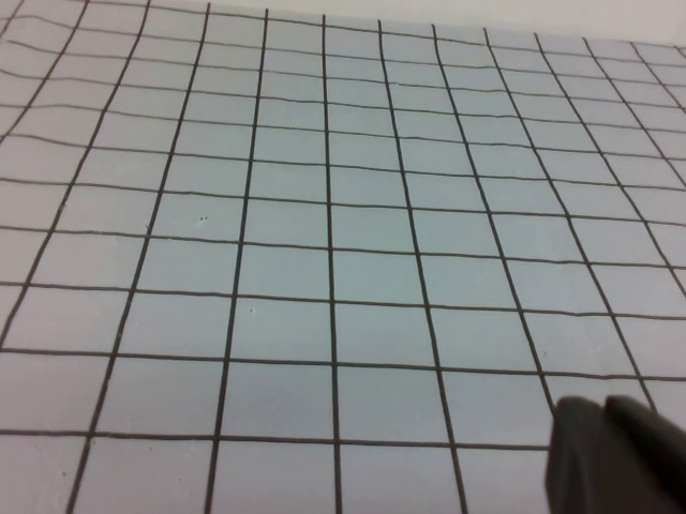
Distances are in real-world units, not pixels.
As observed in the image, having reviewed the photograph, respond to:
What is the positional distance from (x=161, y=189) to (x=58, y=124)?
95 millimetres

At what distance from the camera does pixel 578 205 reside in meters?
0.459

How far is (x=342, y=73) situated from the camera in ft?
1.799

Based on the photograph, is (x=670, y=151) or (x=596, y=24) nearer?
(x=670, y=151)

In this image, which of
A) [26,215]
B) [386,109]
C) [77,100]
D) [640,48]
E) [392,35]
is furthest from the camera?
[640,48]

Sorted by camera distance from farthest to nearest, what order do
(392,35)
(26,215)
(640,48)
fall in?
(640,48) > (392,35) > (26,215)

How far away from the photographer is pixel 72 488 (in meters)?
0.260

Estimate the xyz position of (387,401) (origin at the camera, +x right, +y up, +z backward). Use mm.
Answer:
(22, -63, -314)

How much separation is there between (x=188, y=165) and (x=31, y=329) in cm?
15.6

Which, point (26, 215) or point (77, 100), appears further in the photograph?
point (77, 100)

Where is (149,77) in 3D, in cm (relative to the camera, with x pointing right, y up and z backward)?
(-14.5, 14.7, -49.6)

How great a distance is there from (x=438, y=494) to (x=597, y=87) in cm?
45.7

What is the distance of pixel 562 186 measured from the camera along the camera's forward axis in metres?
0.473

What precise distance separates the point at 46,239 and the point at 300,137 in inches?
7.48

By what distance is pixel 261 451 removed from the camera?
0.933 feet

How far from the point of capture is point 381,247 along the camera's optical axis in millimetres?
395

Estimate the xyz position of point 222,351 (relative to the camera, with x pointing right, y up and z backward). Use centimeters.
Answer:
(-5.8, -4.0, -32.0)

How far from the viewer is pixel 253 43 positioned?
1.849 feet

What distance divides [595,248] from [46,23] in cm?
46.0

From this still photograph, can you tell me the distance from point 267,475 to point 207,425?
0.036m

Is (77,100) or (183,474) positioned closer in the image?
(183,474)

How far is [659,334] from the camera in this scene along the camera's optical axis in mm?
377

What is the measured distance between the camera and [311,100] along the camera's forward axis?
1.674 feet
